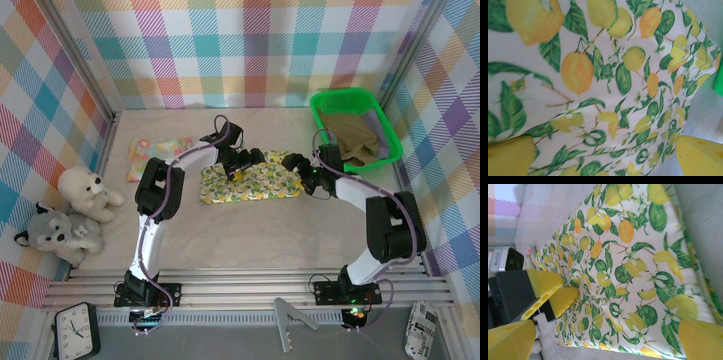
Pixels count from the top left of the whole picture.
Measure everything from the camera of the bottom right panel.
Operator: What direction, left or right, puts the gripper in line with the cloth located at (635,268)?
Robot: right
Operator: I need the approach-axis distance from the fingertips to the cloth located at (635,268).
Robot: approx. 64 mm
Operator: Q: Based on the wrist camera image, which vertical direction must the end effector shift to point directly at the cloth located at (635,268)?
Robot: up
